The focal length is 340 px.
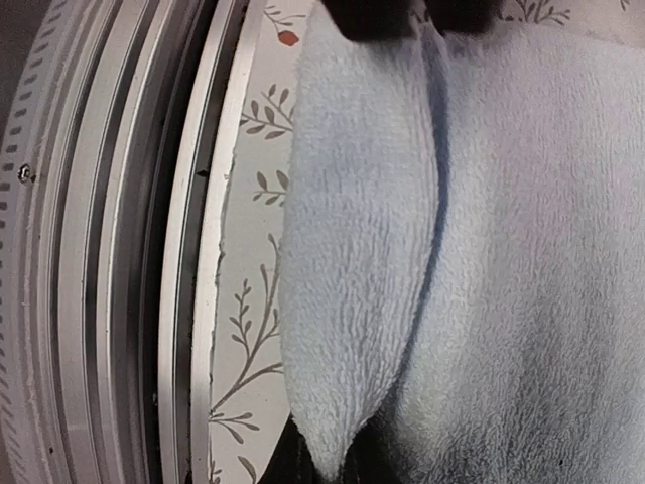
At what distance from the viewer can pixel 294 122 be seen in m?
0.102

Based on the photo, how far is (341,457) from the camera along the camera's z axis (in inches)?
2.70

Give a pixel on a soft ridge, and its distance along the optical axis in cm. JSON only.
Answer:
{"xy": [353, 252], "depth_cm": 8.8}

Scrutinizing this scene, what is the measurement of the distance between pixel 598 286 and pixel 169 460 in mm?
189

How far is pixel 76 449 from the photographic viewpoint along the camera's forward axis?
12.2cm

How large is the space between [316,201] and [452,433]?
7.8 centimetres

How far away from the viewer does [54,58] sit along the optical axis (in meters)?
0.135

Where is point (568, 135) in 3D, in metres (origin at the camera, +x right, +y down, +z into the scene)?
(0.077, -0.033, 0.086)

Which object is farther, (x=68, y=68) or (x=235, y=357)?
(x=68, y=68)

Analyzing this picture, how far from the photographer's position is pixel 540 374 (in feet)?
0.269

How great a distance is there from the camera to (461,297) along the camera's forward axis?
8.9 centimetres

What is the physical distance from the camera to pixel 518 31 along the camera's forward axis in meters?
0.091

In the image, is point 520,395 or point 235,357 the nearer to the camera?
point 520,395

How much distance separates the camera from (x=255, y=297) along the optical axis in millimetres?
105

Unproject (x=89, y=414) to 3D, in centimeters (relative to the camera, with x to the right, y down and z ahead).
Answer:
(-11.0, 8.2, 12.0)

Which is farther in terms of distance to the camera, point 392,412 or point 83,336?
point 83,336

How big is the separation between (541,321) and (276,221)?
85 mm

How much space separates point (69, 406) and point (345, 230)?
0.525 feet
